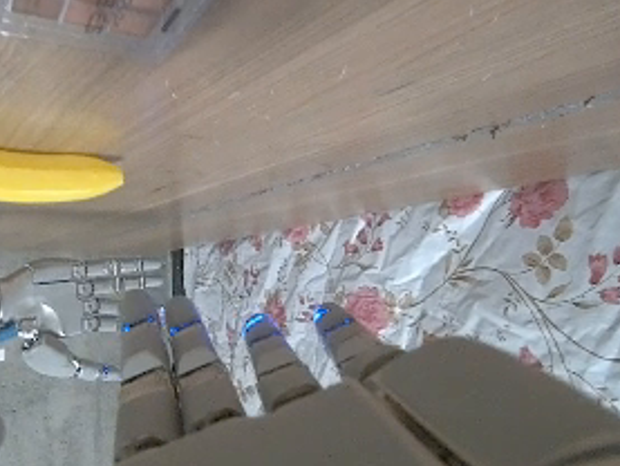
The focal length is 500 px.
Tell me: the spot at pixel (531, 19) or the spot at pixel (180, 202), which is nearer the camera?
The spot at pixel (531, 19)
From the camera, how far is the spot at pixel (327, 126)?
38.6 cm
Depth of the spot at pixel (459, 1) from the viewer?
24.4 cm
